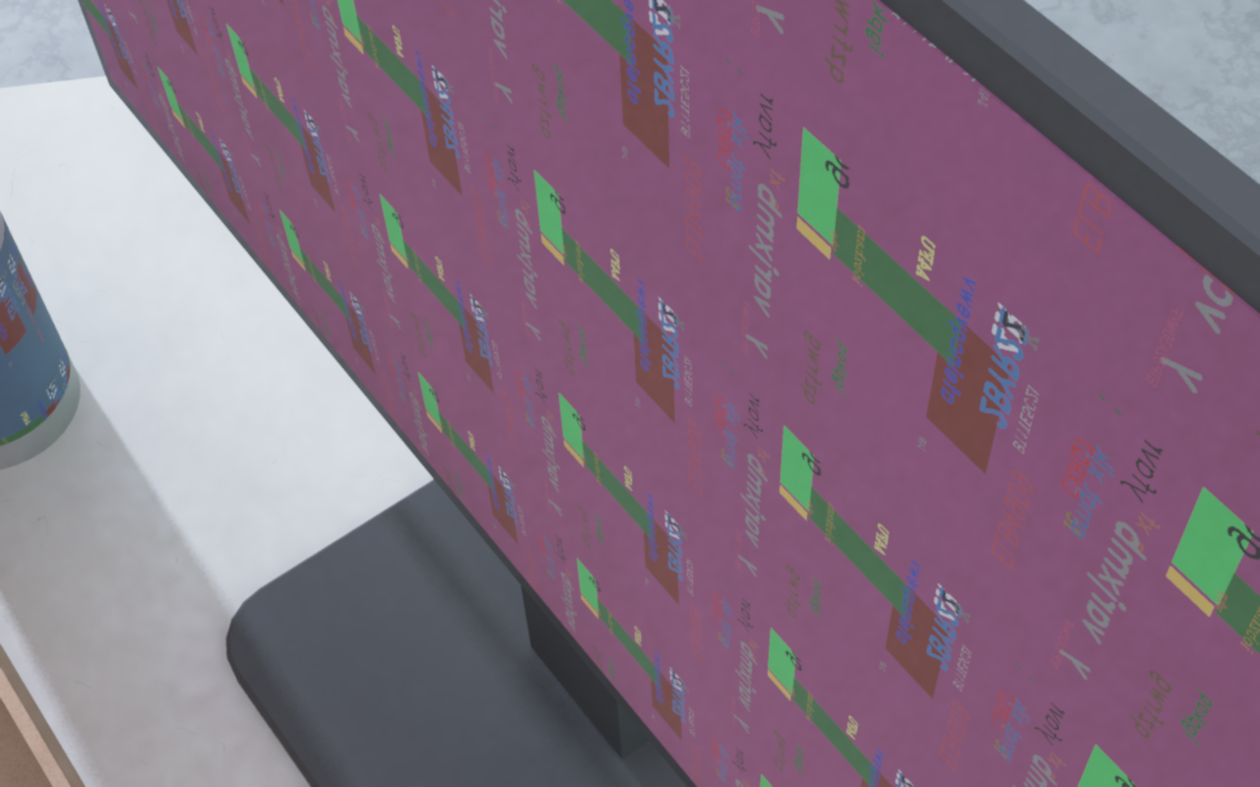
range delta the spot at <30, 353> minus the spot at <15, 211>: -10.8 centimetres
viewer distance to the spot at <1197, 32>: 170.0 centimetres
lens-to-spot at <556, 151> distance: 36.8 centimetres
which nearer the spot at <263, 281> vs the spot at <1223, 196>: The spot at <1223, 196>
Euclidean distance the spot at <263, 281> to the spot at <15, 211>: 12.1 centimetres
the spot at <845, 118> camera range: 26.8 centimetres
